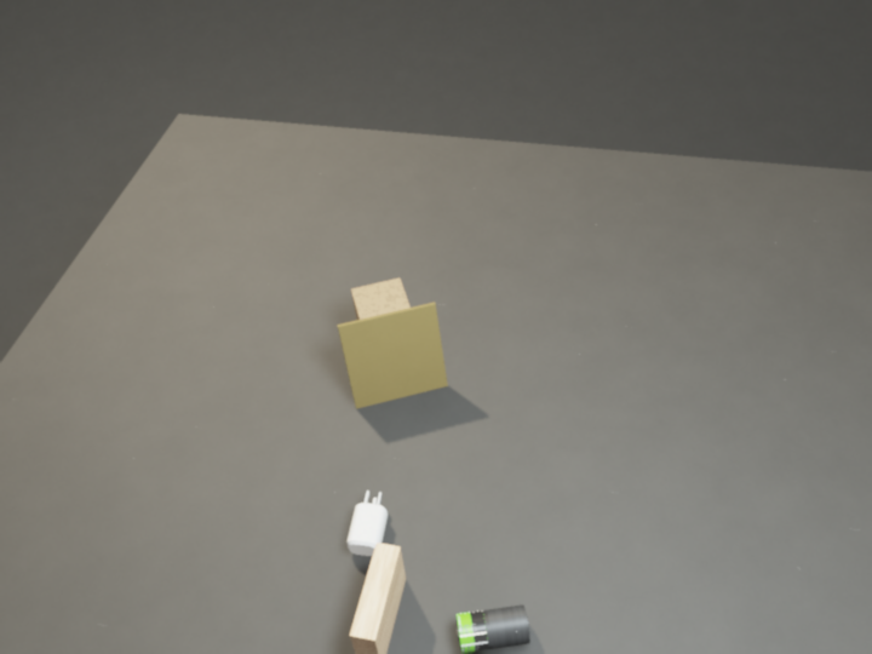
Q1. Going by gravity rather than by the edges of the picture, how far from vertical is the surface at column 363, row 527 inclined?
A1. approximately 89°

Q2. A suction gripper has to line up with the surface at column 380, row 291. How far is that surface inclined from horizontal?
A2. approximately 0°

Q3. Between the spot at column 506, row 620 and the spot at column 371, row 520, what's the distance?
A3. approximately 16 centimetres

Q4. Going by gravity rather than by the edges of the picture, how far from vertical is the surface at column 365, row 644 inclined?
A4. approximately 0°

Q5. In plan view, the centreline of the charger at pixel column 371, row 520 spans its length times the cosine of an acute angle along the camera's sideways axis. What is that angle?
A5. approximately 81°

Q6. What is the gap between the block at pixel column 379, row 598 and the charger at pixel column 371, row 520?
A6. approximately 2 centimetres

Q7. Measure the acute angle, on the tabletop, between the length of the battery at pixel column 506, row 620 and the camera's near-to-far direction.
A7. approximately 86°

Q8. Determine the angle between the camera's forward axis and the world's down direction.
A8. approximately 42°

